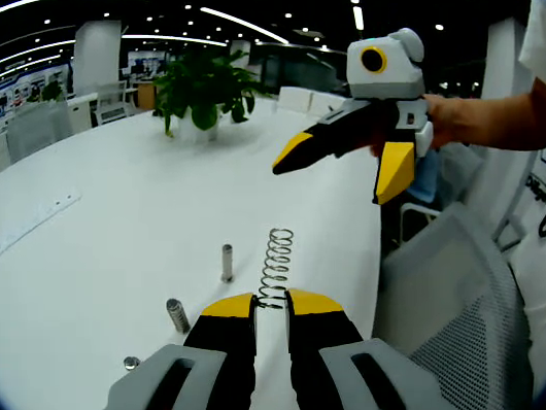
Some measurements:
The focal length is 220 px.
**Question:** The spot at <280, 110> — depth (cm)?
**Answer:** 131.9

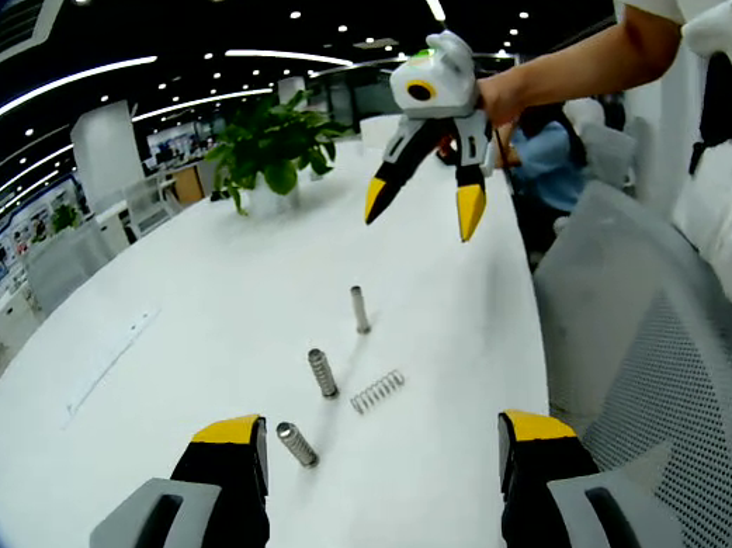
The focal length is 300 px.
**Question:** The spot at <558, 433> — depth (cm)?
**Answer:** 7.4

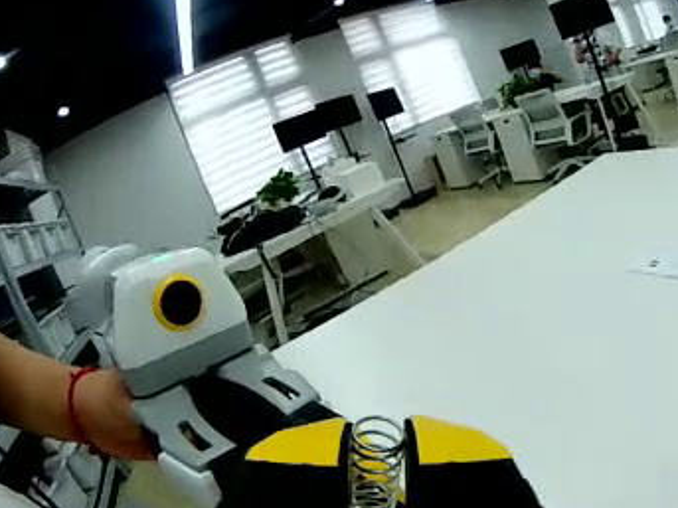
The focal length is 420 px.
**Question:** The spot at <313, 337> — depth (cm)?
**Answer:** 81.3

